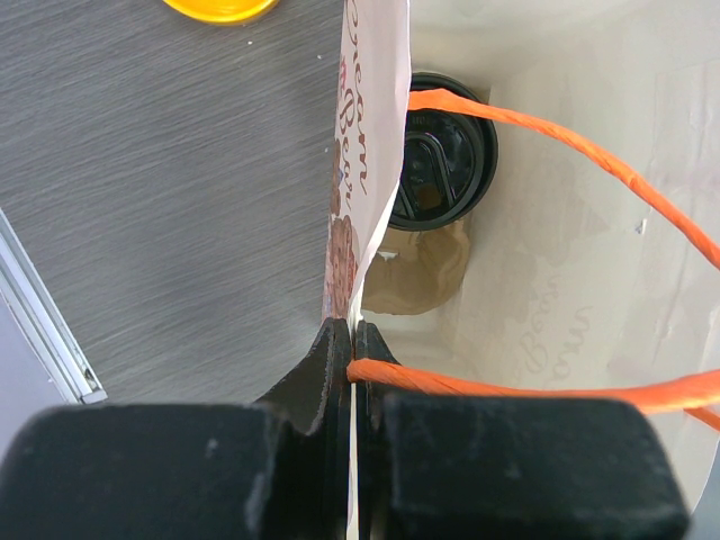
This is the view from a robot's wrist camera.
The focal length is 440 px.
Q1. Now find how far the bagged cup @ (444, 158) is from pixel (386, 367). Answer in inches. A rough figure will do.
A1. ~10 in

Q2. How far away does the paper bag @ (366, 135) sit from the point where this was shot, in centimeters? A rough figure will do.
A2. ~13 cm

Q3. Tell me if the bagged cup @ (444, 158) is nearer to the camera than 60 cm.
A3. Yes

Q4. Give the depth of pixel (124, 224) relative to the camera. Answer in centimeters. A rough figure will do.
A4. ~37 cm

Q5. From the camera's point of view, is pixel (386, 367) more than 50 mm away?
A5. Yes

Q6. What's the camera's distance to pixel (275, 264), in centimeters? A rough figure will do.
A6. ~39 cm

